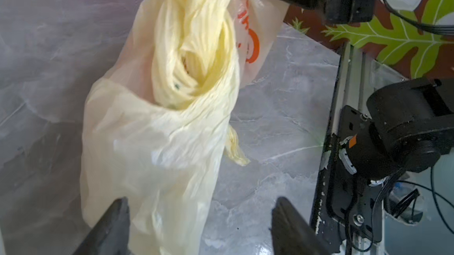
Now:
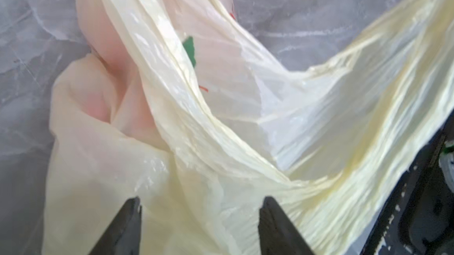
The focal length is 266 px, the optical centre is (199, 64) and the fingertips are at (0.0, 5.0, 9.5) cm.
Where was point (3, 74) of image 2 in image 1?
[10, 161]
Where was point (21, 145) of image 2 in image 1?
[40, 218]
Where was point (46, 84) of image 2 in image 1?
[52, 162]
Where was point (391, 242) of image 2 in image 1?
[324, 218]
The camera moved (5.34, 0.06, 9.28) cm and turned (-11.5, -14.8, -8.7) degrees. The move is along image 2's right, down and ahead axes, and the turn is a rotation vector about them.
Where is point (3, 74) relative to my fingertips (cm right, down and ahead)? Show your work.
Match in image 1: (10, 161)
Lens distortion: small
With the camera's turn undone = (10, 161) rotated by (11.5, 14.8, 8.7) degrees = (97, 76)
Parallax in x = 97 - 3 = 94 px
Pixels from centre = 97 - 199 = -102 px
Depth = (focal length × move right - pixels from centre × move ahead) / parallax = (266 × 5.34 - (-102) × 9.28) / 94 = (1420.44 - (-946.56)) / 94 = 2367 / 94 = 25.2 cm
Right of the camera = (x - centre x) × depth / focal length = (3 - 199) × 25.2 / 266 = -18.6 cm
Down from the camera = (y - centre y) × depth / focal length = (74 - 64) × 25.2 / 266 = 0.9 cm
From the fingertips = (right, down, depth) - fingertips = (-18.6, 0.9, 25.2) - (0.0, 5.0, 9.5) = (-18.6, -4.1, 15.7) cm
If I closed now, would that point be between the fingertips? no
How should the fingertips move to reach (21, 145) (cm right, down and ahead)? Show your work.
Match in image 1: (40, 218)
Lens distortion: small
With the camera's turn undone = (40, 218) rotated by (11.5, 14.8, 8.7) degrees = (117, 125)
Parallax in x = 117 - 21 = 96 px
Pixels from centre = 117 - 199 = -82 px
Depth = (focal length × move right - pixels from centre × move ahead) / parallax = (266 × 5.34 - (-82) × 9.28) / 96 = (1420.44 - (-760.96)) / 96 = 2181.4 / 96 = 22.7 cm
Right of the camera ≈ -15.2 cm
Down from the camera ≈ 6.5 cm
From the fingertips = (right, down, depth) - fingertips = (-15.2, 6.5, 22.7) - (0.0, 5.0, 9.5) = (-15.2, 1.5, 13.2) cm
If I closed now, would that point be between the fingertips? no
